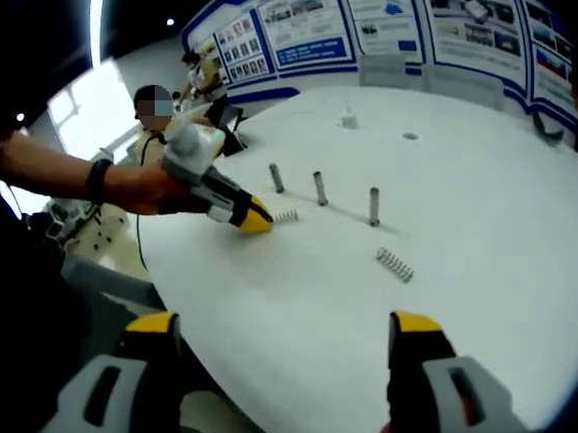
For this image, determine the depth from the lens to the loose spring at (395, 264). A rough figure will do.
Looks like 23 centimetres.
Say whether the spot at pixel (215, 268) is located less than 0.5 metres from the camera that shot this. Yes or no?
yes
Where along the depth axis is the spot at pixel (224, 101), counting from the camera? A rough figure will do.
It's roughly 225 centimetres from the lens.
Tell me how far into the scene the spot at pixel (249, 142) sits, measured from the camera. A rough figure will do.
About 64 centimetres.
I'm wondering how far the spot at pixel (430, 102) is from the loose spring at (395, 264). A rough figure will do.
Roughly 77 centimetres.
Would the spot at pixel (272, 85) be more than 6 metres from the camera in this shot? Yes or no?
no
